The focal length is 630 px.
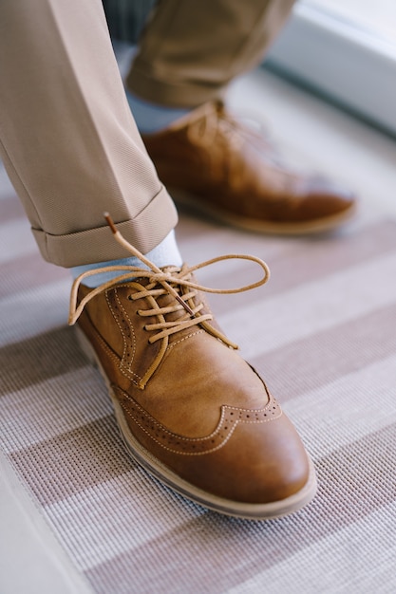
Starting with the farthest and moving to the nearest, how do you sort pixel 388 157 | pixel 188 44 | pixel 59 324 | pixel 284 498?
pixel 388 157
pixel 188 44
pixel 59 324
pixel 284 498

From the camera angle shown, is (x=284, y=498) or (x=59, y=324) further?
(x=59, y=324)

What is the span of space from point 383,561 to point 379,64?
3.44 feet

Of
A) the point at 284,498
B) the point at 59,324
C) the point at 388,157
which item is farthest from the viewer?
the point at 388,157

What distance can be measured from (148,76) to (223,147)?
0.17 m

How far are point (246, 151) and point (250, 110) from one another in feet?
1.44

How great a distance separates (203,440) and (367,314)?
1.29 ft

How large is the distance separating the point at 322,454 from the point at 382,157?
0.79 meters

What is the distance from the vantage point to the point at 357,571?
0.56m

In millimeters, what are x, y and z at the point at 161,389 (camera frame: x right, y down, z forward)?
(-36, 91, 624)

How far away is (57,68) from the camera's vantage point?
0.57 meters

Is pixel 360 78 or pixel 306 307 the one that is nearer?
pixel 306 307

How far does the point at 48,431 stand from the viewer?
2.21ft

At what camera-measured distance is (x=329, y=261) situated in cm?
100

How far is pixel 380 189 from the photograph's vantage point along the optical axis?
1180mm

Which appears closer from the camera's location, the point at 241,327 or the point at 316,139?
the point at 241,327

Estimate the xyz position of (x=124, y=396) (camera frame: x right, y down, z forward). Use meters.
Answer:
(-0.08, 0.10, 0.66)

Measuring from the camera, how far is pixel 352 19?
143 cm

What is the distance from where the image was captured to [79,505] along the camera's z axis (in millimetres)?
597

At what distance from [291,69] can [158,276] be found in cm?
110

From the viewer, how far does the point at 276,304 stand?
0.90 meters

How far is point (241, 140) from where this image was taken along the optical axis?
3.44 ft

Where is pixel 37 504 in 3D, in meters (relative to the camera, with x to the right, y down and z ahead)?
(-0.15, 0.20, 0.60)
